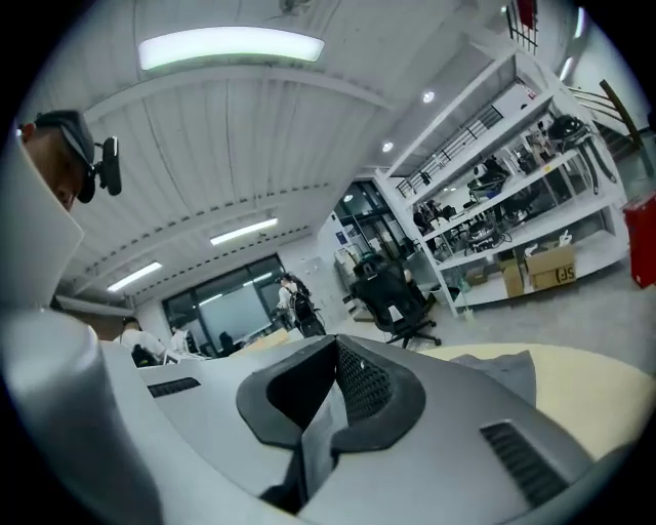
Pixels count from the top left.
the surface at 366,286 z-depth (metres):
1.44
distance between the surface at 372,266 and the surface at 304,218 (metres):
3.13
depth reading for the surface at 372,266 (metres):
1.41
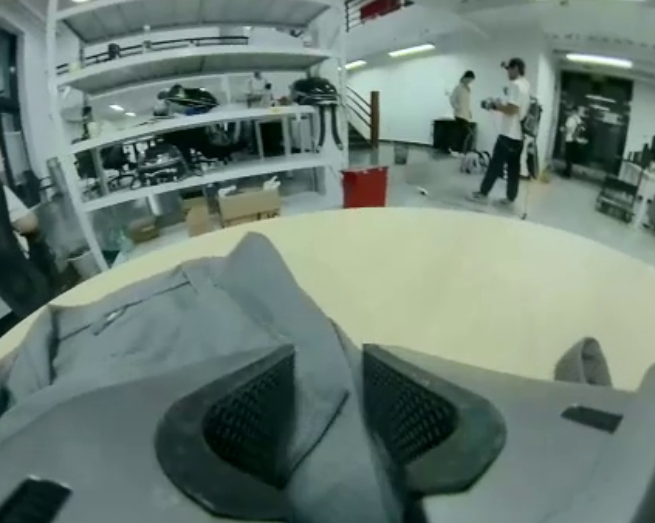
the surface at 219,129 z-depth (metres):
2.47
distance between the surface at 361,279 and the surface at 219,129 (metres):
3.10
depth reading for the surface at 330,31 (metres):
1.36
